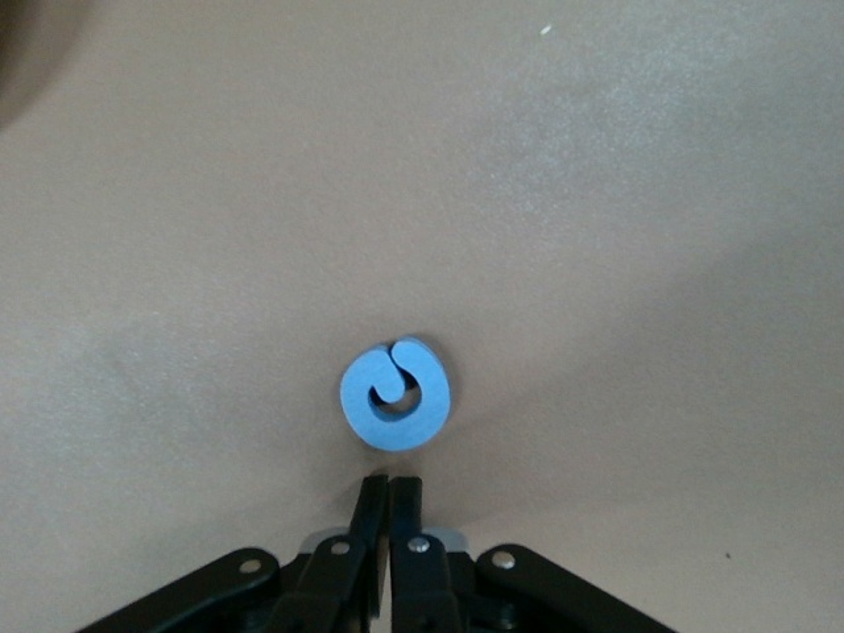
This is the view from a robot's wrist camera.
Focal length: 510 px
How wide do my fingers need to spread to hold the small blue toy letter at pixel 376,369? Reply in plain English. Measured across, the small blue toy letter at pixel 376,369 comes to 32 millimetres.
Give me the range from the camera to the small blue toy letter at pixel 376,369. Reply in plain English. In camera coordinates, the small blue toy letter at pixel 376,369 has a depth of 149 millimetres.
